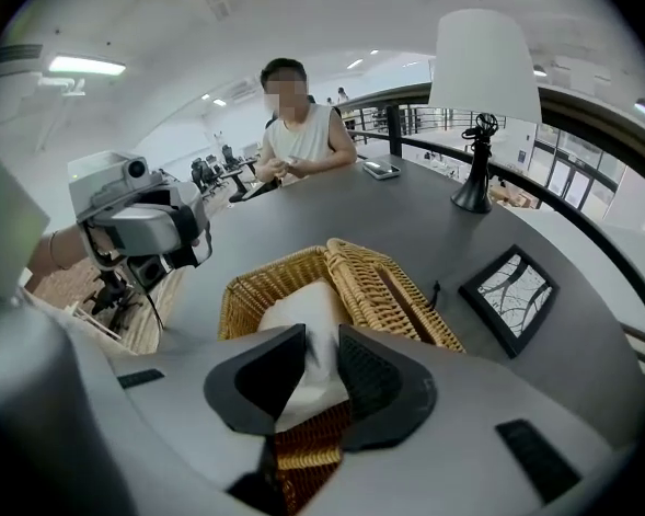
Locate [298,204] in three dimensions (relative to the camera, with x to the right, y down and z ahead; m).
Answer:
(-0.072, -0.160, 0.477)

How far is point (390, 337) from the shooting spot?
86 mm

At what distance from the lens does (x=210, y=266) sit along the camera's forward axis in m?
0.36

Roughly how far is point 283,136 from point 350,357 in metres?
1.00

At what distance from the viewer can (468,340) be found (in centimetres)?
14.5

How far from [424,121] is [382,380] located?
221.47 inches

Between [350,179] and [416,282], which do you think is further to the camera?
[350,179]

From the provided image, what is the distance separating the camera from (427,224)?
0.29 m

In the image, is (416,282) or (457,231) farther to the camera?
(457,231)

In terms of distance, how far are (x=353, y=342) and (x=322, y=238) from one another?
26.3 cm

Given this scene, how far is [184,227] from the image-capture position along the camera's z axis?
93mm

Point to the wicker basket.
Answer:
[381,290]

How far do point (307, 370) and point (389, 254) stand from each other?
0.709 feet

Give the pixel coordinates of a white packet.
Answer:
(306, 323)

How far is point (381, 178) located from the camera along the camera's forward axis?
45.7cm

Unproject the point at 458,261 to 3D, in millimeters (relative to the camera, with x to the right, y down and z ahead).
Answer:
(211, 8, 217)

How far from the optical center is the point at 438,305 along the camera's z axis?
185 mm

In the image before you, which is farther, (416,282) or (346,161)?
(346,161)

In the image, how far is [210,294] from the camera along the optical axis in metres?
0.30
